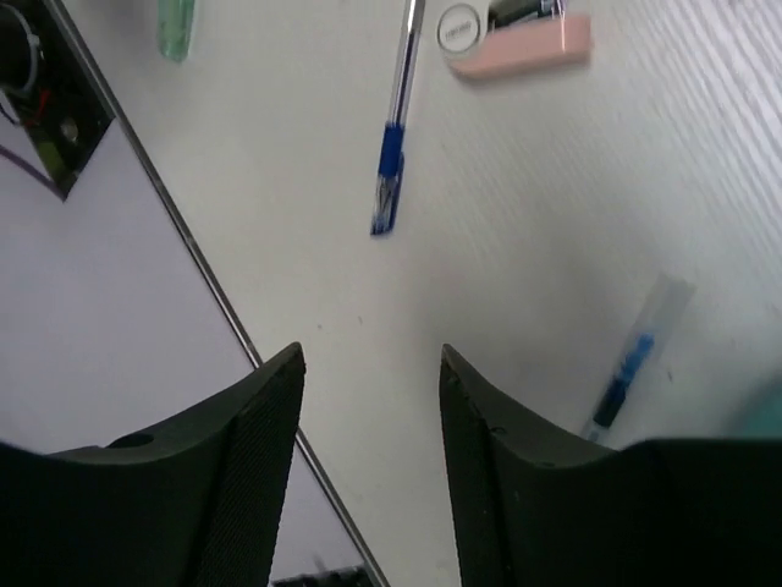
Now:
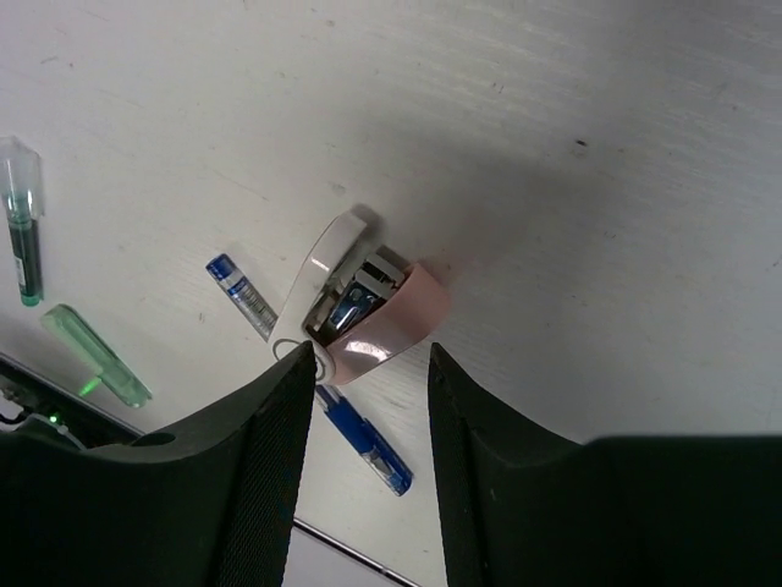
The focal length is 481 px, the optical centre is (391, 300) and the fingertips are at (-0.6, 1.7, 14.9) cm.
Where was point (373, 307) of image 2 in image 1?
[545, 13]
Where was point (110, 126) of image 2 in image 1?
out of view
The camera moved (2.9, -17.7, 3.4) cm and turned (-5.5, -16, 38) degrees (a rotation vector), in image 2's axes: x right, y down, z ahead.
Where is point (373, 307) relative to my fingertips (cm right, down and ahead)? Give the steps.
In image 1: (545, 13)
Lens distortion: small
Corrected for the turn = (545, 13) rotated by (5.5, 16, -38) degrees = (444, -163)
Parallax in y = -163 - 307 = -470 px
Pixels from centre = -163 - 300 = -463 px
Depth = (focal length * move down - pixels from centre * move ahead) / parallax = (481 * (-17.7) - (-463) * 3.4) / (-470) = (-8513.7 - (-1574.2)) / (-470) = -6939.5 / (-470) = 14.8 cm
Right of the camera = (x - centre x) * depth / focal length = (373 - 391) * 14.8 / 481 = -0.6 cm
Down from the camera = (y - centre y) * depth / focal length = (307 - 300) * 14.8 / 481 = 0.2 cm
From the fingertips = (right, down, depth) - fingertips = (-0.6, 0.2, 14.8) - (-0.6, 1.7, 14.9) = (0.0, -1.5, -0.1) cm
If I closed now, would that point be between the fingertips? maybe
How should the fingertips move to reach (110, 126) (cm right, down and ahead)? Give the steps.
In image 1: out of view, so can't triangulate
Depth ~ 17.1 cm
Right of the camera ~ -10.1 cm
Down from the camera ~ -6.3 cm
From the fingertips = (right, down, depth) - fingertips = (-10.1, -6.3, 17.1) - (-0.6, 1.7, 14.9) = (-9.5, -8.0, 2.2) cm
If I closed now, would that point be between the fingertips? no
